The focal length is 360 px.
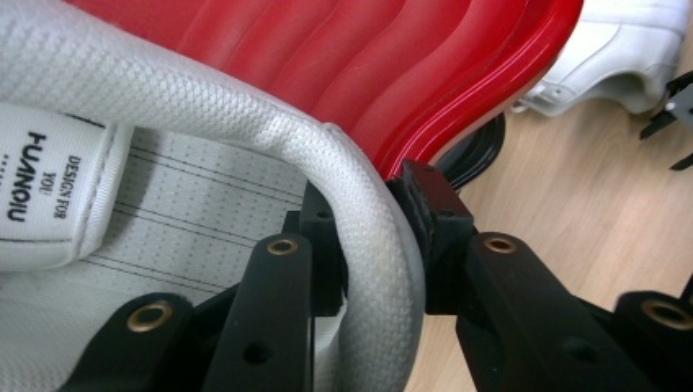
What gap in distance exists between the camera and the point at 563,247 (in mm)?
407

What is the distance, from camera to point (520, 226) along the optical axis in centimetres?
42.0

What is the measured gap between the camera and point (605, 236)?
0.397 meters

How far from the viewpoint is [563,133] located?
0.418 meters

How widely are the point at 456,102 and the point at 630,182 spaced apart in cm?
37.3

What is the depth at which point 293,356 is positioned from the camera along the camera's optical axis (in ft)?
0.164

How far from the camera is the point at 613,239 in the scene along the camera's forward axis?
0.394m

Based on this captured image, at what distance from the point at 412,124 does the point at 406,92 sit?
1.6cm

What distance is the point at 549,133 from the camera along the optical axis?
1.385 ft

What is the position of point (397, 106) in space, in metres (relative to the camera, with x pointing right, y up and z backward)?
(0.022, 0.038, -0.152)

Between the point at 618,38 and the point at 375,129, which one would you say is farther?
the point at 618,38

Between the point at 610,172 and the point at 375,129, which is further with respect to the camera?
the point at 610,172

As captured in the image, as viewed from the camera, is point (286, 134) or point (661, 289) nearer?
point (286, 134)

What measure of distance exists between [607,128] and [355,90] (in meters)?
0.391

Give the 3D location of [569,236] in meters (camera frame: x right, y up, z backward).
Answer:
(0.257, -0.046, -0.406)

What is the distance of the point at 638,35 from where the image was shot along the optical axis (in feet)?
1.090

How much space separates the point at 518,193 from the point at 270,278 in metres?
0.421
